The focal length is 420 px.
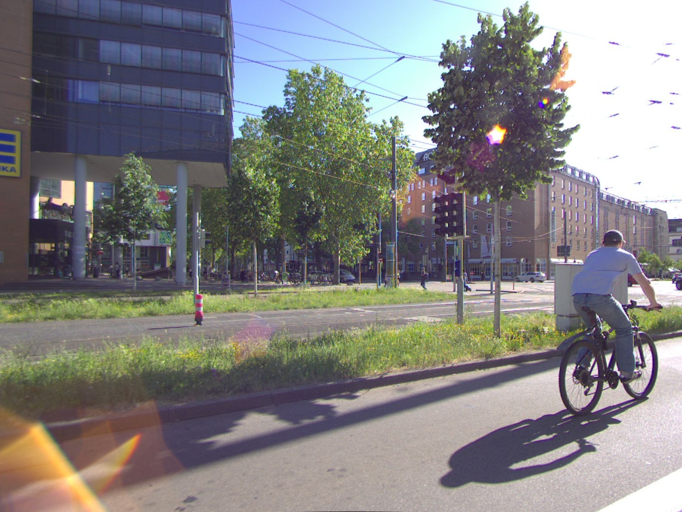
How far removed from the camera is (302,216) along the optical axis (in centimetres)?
3260

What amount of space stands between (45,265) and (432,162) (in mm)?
41286

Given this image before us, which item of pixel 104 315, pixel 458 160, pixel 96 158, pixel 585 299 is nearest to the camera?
pixel 585 299

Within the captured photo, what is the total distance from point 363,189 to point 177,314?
33887 mm

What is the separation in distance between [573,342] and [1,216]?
3547 cm

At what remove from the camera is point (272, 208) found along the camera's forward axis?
770 inches

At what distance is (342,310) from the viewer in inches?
601

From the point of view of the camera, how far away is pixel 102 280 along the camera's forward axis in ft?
105

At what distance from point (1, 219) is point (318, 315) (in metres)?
27.5

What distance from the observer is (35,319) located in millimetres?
12360

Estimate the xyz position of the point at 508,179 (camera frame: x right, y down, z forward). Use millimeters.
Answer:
(3007, -1312, 7436)

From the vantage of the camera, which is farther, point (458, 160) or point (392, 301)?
point (392, 301)

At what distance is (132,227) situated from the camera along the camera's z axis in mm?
26832

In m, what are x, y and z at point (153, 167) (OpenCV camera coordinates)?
(-16.69, -7.62, 38.14)

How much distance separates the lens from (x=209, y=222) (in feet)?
203

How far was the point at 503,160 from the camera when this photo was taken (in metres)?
7.98

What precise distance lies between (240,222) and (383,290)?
975 centimetres

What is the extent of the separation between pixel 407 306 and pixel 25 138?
29418 mm

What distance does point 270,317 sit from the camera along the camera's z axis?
1270 centimetres

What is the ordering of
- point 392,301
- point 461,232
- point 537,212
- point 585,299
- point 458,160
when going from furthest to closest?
point 537,212
point 392,301
point 461,232
point 458,160
point 585,299

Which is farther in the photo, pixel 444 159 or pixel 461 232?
pixel 461 232

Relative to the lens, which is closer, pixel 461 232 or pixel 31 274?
pixel 461 232

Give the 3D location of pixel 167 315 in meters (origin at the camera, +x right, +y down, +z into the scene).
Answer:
(-5.49, 1.82, 13.49)
